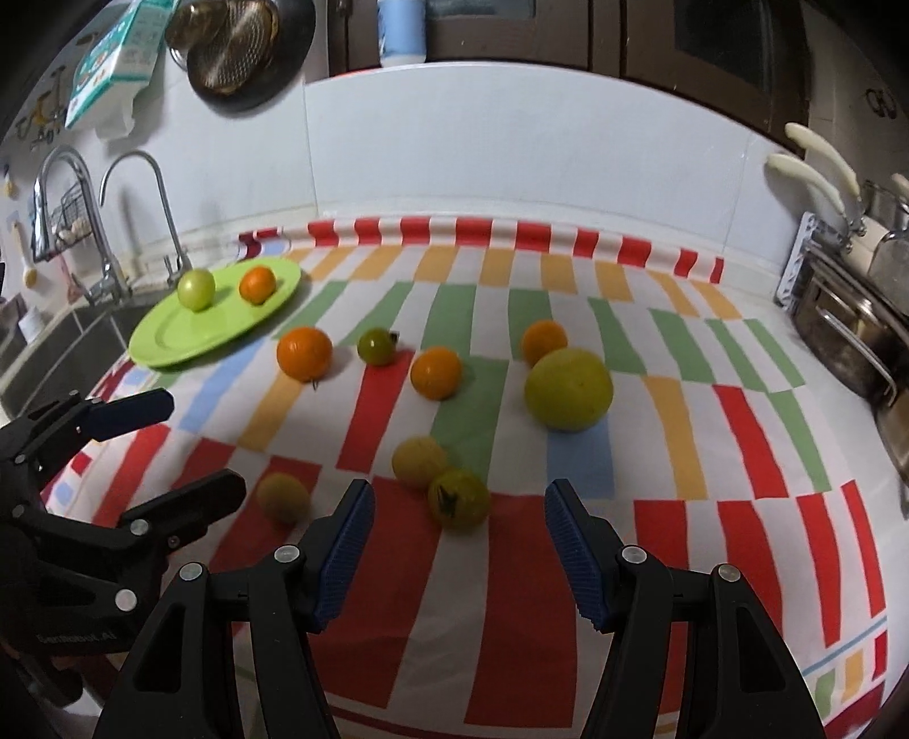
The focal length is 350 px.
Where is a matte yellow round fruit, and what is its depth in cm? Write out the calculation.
Position in the image: (418, 460)
Opposite edges: (398, 480), (437, 443)
Span in pixels = sqrt((437 - 398)^2 + (480 - 443)^2) = 54 px
Physical span ≈ 2.7 cm
Distance = focal length * physical span / span in pixels = 350 * 2.7 / 54 = 17.5 cm
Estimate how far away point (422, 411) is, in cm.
21.9
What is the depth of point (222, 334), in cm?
26.9
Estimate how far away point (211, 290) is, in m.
0.317
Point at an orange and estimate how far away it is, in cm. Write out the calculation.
Position in the image: (433, 373)
Opposite edges: (424, 397), (448, 349)
Span in pixels = sqrt((448 - 424)^2 + (397 - 349)^2) = 54 px
Physical span ≈ 3.3 cm
Distance = focal length * physical span / span in pixels = 350 * 3.3 / 54 = 21.4 cm
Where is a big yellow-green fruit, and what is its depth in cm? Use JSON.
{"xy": [569, 386], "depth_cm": 18.0}
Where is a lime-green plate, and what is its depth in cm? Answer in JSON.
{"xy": [171, 335], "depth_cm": 28.6}
